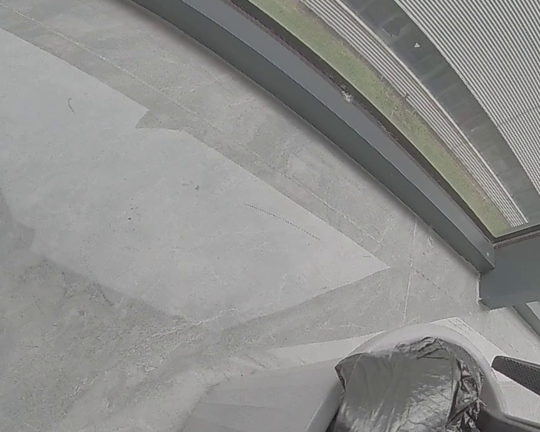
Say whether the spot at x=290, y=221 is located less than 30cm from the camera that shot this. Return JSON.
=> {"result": false}
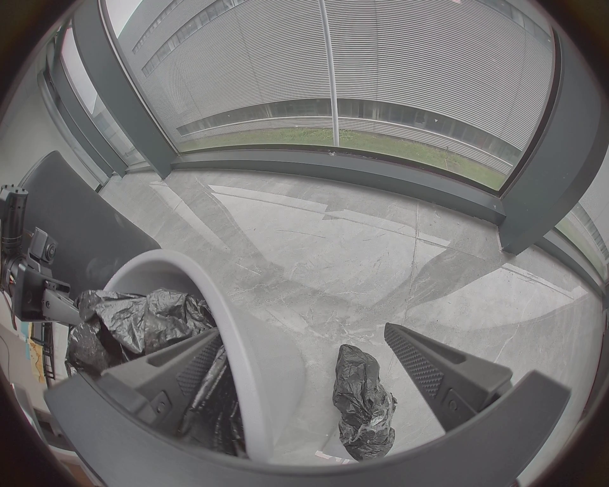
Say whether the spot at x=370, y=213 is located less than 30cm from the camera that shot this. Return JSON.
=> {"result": false}
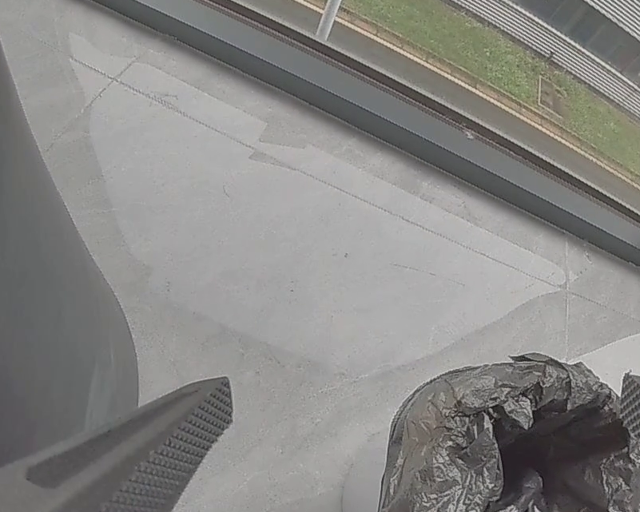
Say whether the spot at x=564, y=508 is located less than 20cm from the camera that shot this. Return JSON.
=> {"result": false}
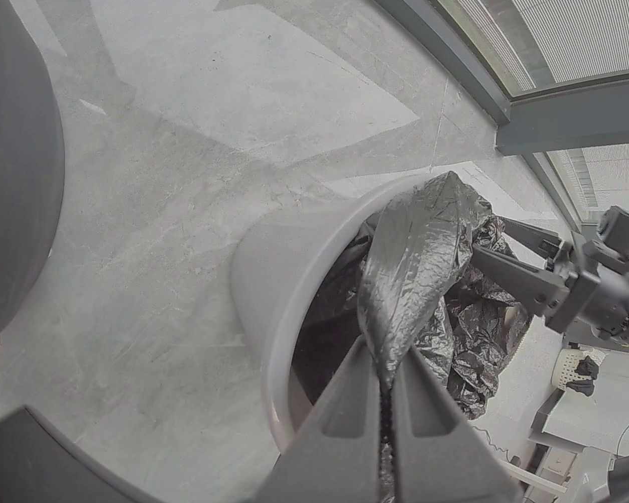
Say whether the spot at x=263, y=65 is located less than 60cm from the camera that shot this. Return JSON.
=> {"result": true}
